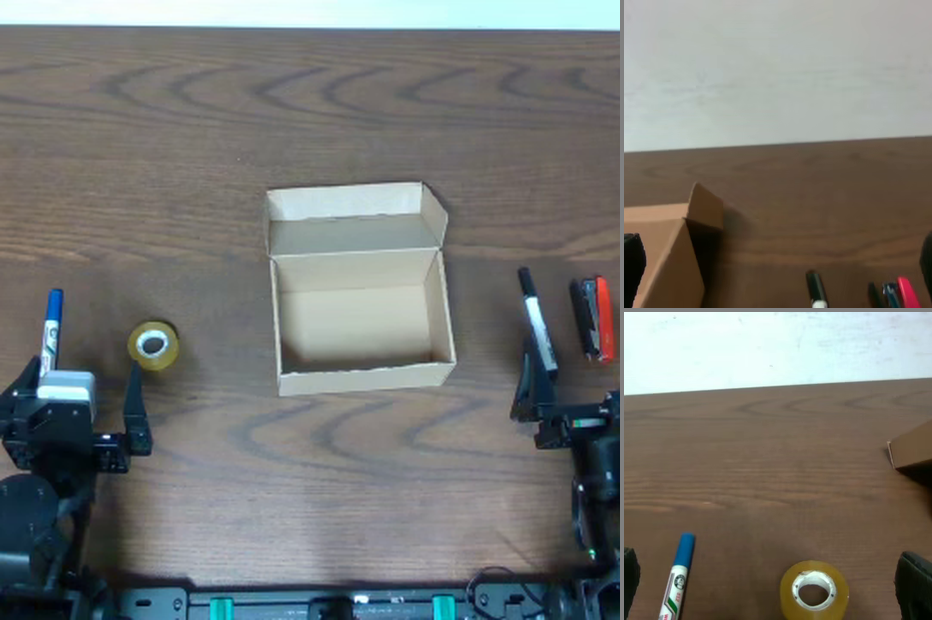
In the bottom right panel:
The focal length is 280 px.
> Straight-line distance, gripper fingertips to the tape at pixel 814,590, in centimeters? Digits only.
17.4
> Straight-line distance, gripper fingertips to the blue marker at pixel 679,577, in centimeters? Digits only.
18.1
